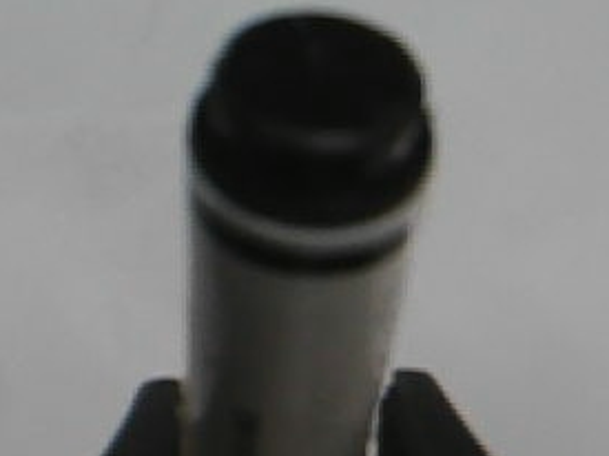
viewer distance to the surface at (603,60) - 21 cm
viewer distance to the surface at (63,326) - 20 cm
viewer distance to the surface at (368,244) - 8 cm
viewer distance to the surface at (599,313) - 19 cm
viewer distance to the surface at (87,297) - 21 cm
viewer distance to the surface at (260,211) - 7 cm
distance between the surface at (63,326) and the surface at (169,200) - 3 cm
